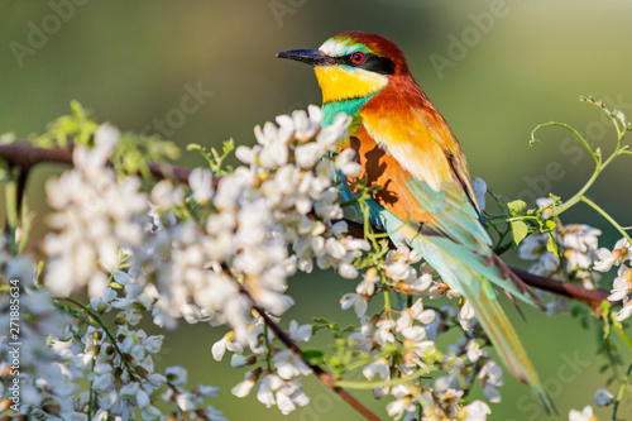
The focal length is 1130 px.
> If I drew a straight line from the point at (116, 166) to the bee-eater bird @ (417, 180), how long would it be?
Around 22.9 cm
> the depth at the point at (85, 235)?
Around 33.9 cm
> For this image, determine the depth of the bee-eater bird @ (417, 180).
Around 54.7 cm
